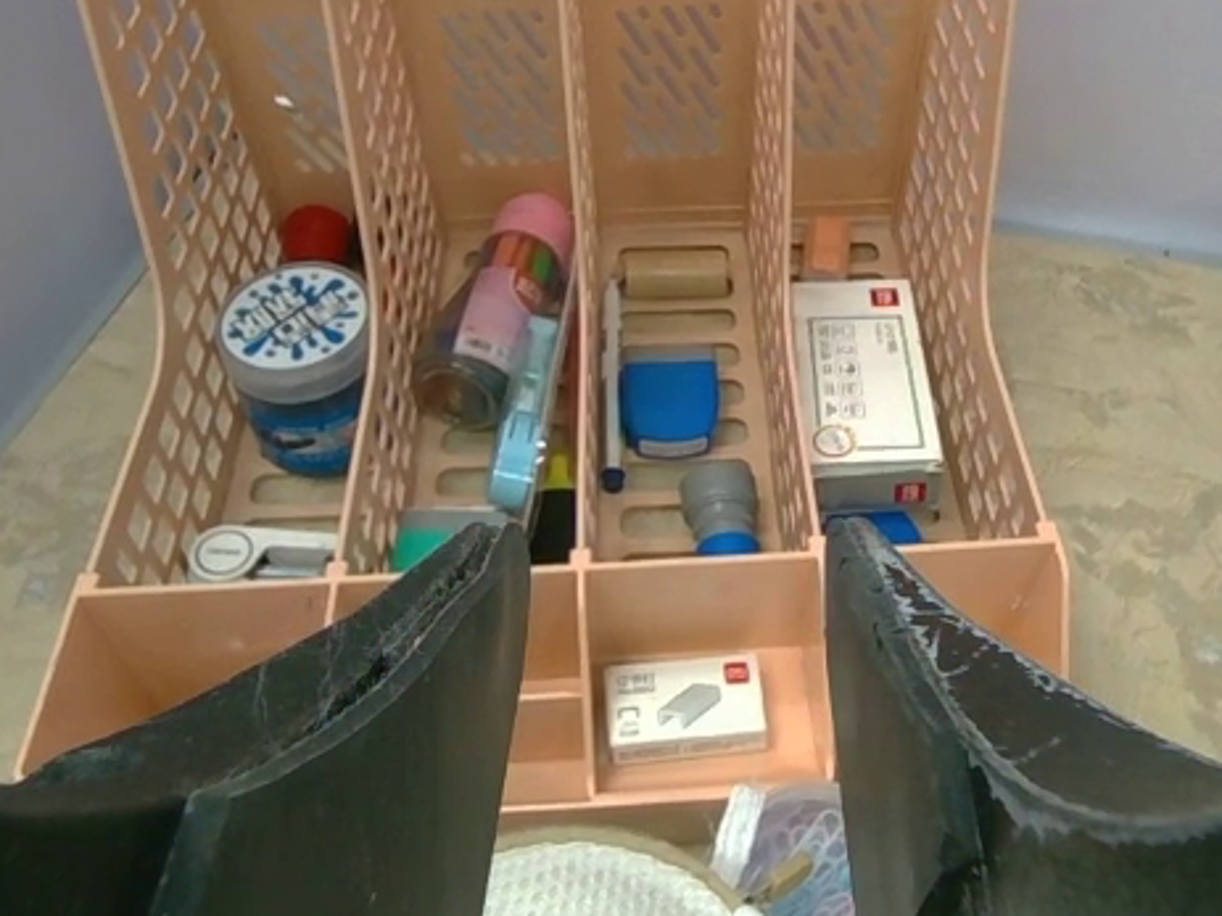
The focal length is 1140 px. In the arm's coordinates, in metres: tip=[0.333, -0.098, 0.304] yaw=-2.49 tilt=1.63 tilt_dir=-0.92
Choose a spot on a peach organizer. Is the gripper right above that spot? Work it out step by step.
Peach organizer: at (655, 104)
Where the gripper would land: below the picture
Offset right in the picture ≈ -0.019 m
Offset up in the picture ≈ 0.379 m
Picture right, in the arm's axes = (cos(yaw), sin(yaw)) = (cos(-2.49), sin(-2.49)) = (-0.795, -0.606)
Picture up, in the arm's axes = (-sin(yaw), cos(yaw)) = (0.606, -0.795)
Move = offset right * picture right + offset up * picture up = -0.019 * (-0.795, -0.606) + 0.379 * (0.606, -0.795) = (0.245, -0.290) m
Goal = tip + move = (0.333, -0.098) + (0.245, -0.290) = (0.578, -0.388) m
Length of the move = sqrt(0.245^2 + (-0.290)^2) = 0.380 m
Lined up (within 0.02 m)? 0.380 >= 0.02, so no
